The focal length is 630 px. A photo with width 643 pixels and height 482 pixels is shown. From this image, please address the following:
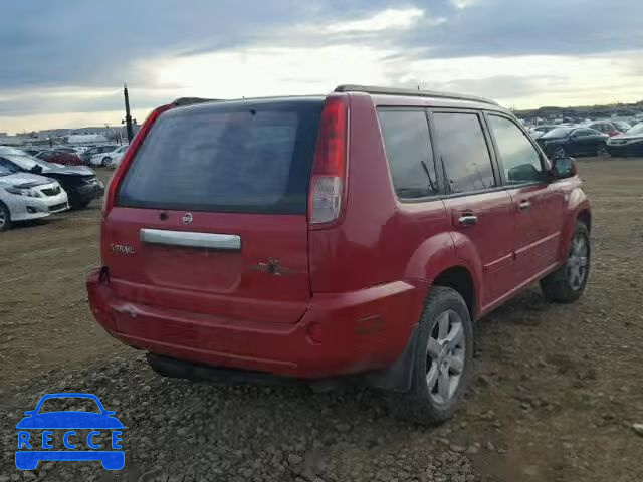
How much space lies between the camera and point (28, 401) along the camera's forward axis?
13.1 feet

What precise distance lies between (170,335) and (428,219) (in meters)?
1.47

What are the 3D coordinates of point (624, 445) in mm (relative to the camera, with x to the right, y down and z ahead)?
(1558, 1051, 3230)

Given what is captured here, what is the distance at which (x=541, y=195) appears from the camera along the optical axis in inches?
191

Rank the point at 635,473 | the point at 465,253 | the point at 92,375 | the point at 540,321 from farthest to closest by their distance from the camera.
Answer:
the point at 540,321 > the point at 92,375 > the point at 465,253 > the point at 635,473

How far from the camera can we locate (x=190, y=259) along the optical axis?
3.14 meters

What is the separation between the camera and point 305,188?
290 cm

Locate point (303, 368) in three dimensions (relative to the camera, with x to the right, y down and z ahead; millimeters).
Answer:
(-81, 585, 2891)

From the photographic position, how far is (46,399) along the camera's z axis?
3959mm

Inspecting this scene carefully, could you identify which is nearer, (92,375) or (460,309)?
(460,309)

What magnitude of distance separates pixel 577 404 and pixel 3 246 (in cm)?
965

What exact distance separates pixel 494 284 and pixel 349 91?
177 cm

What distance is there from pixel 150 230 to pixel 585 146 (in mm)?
29675

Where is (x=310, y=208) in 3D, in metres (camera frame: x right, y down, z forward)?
(-0.05, -0.15, 2.85)

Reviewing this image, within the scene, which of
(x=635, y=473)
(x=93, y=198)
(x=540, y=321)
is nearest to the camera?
(x=635, y=473)

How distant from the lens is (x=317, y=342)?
2.83 metres

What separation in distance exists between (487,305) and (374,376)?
1.27m

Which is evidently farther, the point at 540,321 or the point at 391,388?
the point at 540,321

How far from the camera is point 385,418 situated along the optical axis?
11.8ft

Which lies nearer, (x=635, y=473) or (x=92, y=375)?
(x=635, y=473)

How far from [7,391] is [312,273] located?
8.47ft

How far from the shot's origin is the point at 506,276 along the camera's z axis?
170 inches

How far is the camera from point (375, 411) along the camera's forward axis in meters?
3.68
